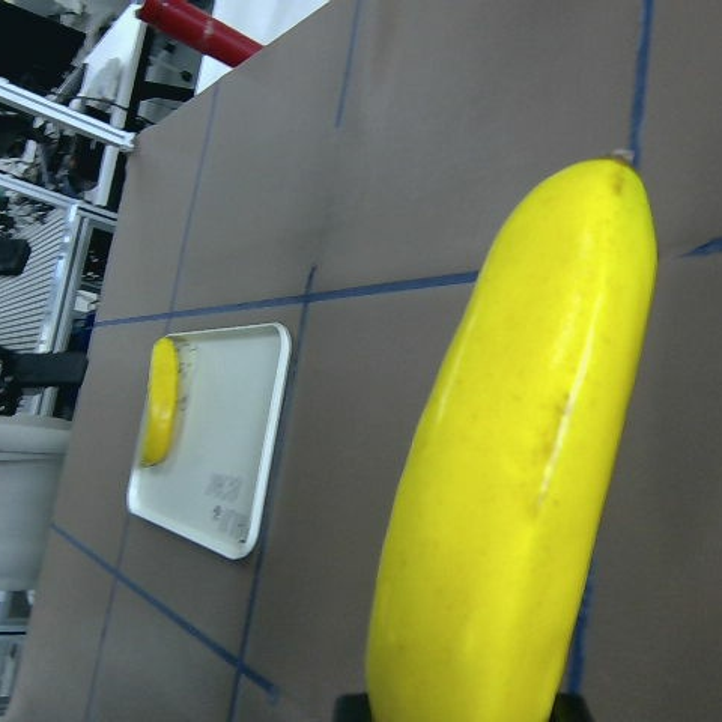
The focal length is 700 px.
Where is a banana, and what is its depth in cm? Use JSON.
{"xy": [503, 489], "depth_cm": 13.0}
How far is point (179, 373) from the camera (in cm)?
101.5
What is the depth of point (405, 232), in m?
0.67
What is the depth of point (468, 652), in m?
0.12
